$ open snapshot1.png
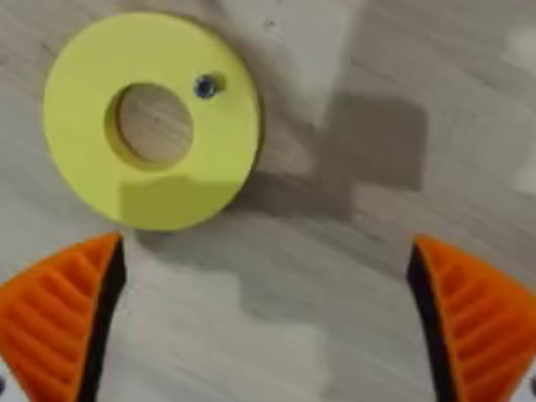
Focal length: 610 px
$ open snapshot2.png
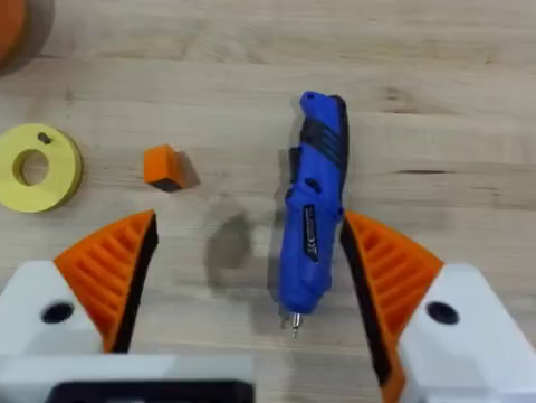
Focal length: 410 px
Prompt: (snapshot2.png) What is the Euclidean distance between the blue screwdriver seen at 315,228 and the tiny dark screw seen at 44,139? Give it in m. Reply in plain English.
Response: Looks like 0.281 meters.

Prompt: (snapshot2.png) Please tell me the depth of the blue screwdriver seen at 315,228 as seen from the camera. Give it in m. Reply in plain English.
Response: Close to 0.375 meters.

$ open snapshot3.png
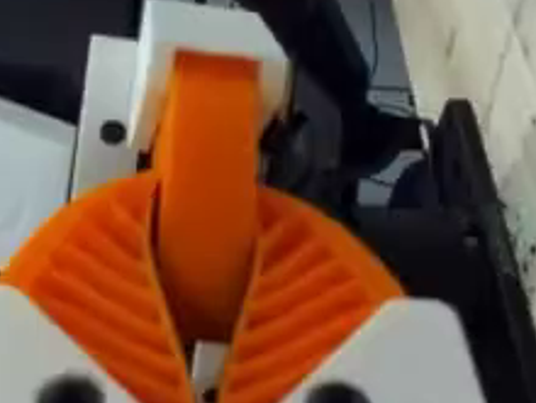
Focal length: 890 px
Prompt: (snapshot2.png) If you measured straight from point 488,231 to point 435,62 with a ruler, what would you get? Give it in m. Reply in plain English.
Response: Estimated: 0.183 meters.

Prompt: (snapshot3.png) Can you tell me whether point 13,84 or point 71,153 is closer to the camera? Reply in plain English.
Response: Point 71,153, it seems.

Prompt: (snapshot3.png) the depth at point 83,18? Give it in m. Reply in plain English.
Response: Maybe 3.205 meters.

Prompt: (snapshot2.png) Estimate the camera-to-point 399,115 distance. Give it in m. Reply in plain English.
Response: I'd estimate 0.434 meters.

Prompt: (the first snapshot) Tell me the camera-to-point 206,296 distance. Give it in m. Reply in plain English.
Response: It's 0.293 meters away.

